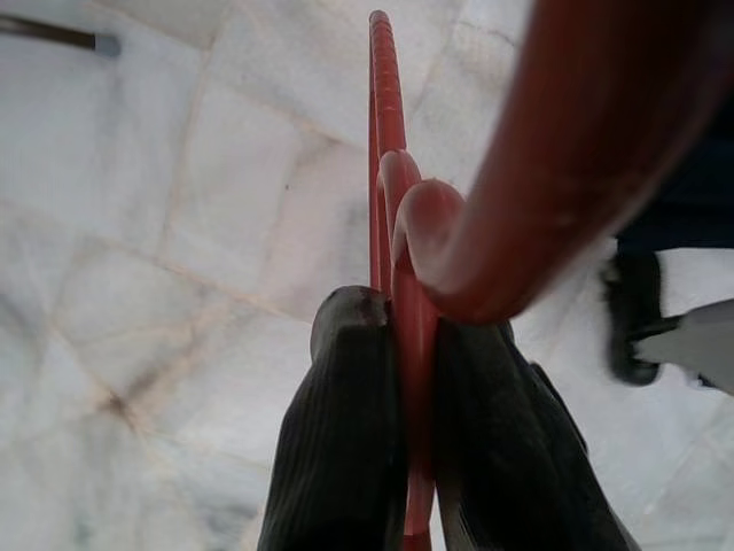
which of the spot at pixel (524, 178) and the spot at pixel (49, 320) does the camera see from farther away
the spot at pixel (49, 320)

In this photo, does the spot at pixel (248, 377) lie less than 20 inches from the point the shot was taken from? Reply YES or NO.
NO

the depth at the spot at pixel (172, 141)?
24.7 inches

Give an estimate of the distance between the spot at pixel (524, 178) and the spot at pixel (514, 37).
24.5 inches

I'd like the distance from the camera to the spot at pixel (90, 185).
25.1 inches

i need the depth for the spot at pixel (76, 344)
26.6 inches

